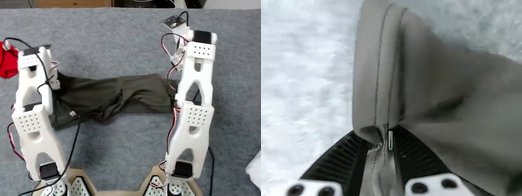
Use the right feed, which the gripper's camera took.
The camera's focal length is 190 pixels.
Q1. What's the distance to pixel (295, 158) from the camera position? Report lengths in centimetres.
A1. About 14.9 cm.

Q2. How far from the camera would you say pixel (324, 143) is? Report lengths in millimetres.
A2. About 140 mm.

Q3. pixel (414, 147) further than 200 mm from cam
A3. No.

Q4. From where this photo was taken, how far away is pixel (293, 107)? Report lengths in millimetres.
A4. About 120 mm.

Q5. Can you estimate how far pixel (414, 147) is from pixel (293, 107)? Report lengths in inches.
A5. About 3.2 in.

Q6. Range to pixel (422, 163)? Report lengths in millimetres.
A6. About 90 mm.

